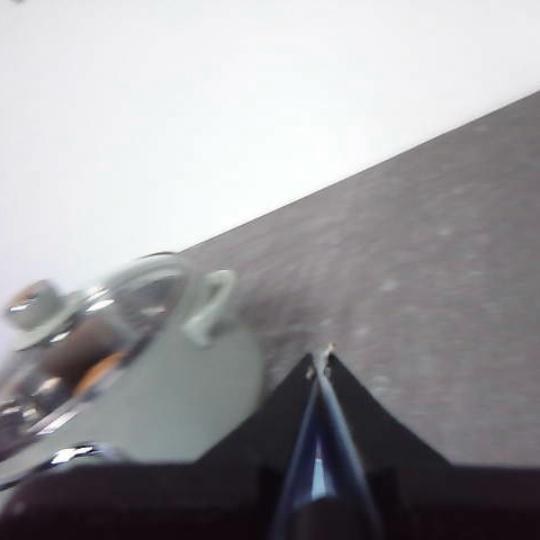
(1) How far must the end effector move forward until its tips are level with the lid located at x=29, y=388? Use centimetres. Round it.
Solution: 29 centimetres
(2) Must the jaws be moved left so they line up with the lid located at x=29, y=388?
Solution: yes
